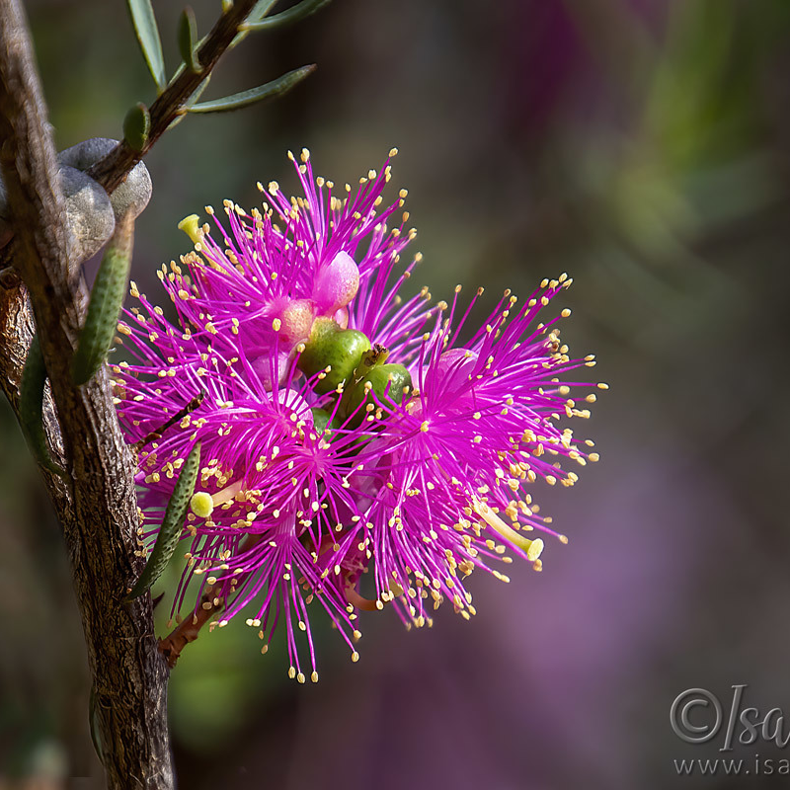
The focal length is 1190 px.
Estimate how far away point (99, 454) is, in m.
0.042
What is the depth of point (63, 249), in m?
0.038
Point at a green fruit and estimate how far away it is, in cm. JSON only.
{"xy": [332, 355], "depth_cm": 5.4}
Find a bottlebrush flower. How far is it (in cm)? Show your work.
Pixel: (341, 417)
Endpoints: (170, 265), (504, 577)
Size in the image = √((504 - 170)² + (577 - 265)²) = 457 px
Physical size ≈ 2.1 cm
Depth = focal length × physical size / size in the image = 1190 × 2.1 / 457 = 5.5 cm
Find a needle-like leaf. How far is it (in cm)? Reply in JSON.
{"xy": [169, 526], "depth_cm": 4.0}
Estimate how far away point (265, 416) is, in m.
0.053
